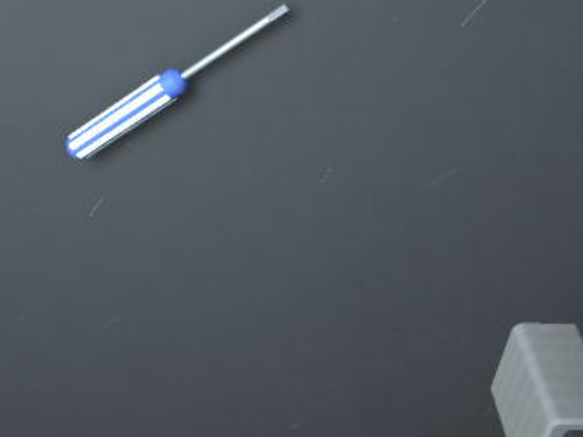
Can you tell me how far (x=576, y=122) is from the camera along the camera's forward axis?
404 millimetres

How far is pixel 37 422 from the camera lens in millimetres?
564

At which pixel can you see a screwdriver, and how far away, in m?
(148, 100), 0.381 m

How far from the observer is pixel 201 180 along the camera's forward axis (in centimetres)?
42.7

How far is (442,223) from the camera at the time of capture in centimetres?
44.4

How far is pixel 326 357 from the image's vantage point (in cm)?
51.3

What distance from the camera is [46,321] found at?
0.497 m

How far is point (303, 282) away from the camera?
0.473 metres
